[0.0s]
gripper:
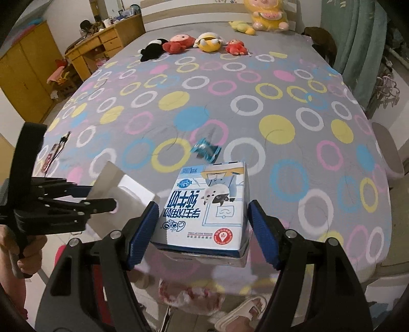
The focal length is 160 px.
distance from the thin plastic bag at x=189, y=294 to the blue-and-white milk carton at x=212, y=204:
26.7 cm
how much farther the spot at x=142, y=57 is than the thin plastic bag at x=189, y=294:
53.4 cm
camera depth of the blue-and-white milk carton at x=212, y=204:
11.1 cm
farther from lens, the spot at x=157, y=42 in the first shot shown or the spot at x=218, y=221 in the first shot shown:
the spot at x=157, y=42 in the first shot shown
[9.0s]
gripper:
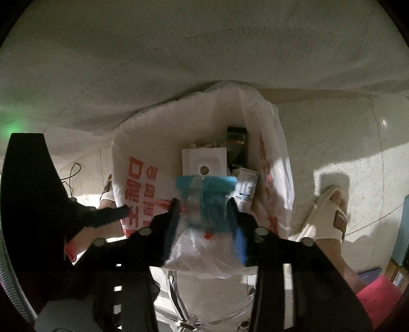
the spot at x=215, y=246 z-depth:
18.6 cm
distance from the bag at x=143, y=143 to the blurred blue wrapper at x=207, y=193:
16.4 cm
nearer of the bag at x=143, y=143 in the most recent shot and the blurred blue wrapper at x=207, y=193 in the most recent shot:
the blurred blue wrapper
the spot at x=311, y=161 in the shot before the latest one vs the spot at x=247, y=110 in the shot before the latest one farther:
the spot at x=247, y=110 in the shot before the latest one
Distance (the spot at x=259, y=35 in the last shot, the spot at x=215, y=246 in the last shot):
21.7 cm
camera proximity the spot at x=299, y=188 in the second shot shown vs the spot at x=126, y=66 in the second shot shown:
the spot at x=126, y=66 in the second shot shown
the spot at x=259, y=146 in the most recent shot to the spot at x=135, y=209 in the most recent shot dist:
21.1 cm
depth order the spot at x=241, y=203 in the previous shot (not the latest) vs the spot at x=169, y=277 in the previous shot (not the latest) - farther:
the spot at x=169, y=277 in the previous shot (not the latest)
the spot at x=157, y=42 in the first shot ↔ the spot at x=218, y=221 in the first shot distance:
109.4 cm
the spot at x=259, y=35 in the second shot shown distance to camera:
5.4 cm
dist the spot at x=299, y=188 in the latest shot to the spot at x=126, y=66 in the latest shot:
38.6 cm
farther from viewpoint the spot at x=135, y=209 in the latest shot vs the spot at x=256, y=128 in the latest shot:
the spot at x=135, y=209 in the latest shot
